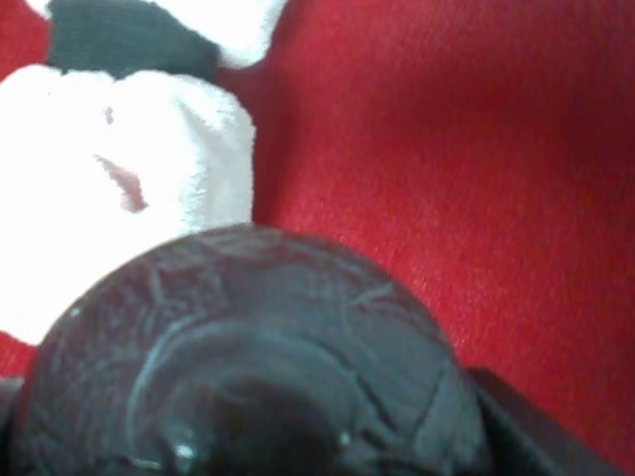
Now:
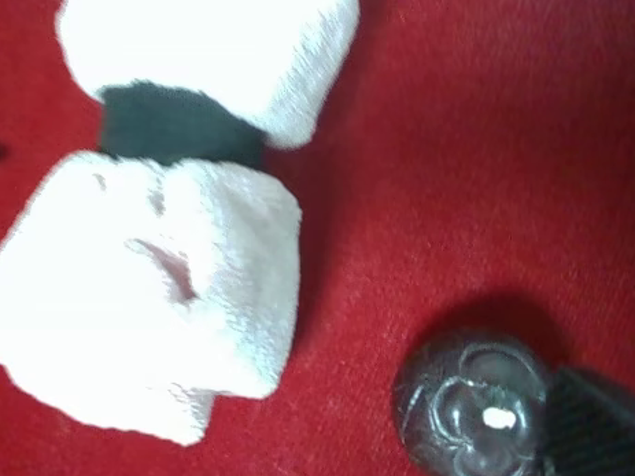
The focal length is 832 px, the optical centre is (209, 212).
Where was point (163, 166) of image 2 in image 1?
[115, 77]
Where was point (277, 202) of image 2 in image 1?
[231, 114]
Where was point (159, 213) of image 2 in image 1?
[109, 124]
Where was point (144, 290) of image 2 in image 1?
[95, 199]
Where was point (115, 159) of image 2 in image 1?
[64, 71]
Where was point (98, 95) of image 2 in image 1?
[44, 9]
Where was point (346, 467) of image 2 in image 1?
hidden
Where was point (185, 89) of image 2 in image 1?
[138, 1]
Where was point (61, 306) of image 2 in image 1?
[7, 220]
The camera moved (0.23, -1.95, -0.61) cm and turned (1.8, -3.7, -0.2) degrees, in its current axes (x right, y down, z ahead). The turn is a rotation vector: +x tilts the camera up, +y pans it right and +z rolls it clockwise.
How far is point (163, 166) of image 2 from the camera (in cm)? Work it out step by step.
Same point in image 1: (115, 77)
Lens distortion: small
Corrected for the turn = (115, 77) rotated by (-1.8, 3.7, 0.2) degrees = (170, 104)
Parallax in y = 104 − 166 = -62 px
Pixels from centre = 104 − 212 = -108 px
Depth = (focal length × move down − pixels from centre × move ahead) / parallax = (832 × (-1.95) − (-108) × (-0.61)) / (-62) = (-1622.4 − 65.88) / (-62) = -1688.28 / (-62) = 27.2 cm
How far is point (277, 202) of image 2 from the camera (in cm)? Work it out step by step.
Same point in image 1: (231, 114)
Lens distortion: small
Corrected for the turn = (231, 114) rotated by (-1.8, 3.7, 0.2) degrees = (285, 140)
Parallax in y = 140 − 202 = -62 px
Pixels from centre = 140 − 212 = -72 px
Depth = (focal length × move down − pixels from centre × move ahead) / parallax = (832 × (-1.95) − (-72) × (-0.61)) / (-62) = (-1622.4 − 43.92) / (-62) = -1666.32 / (-62) = 26.9 cm
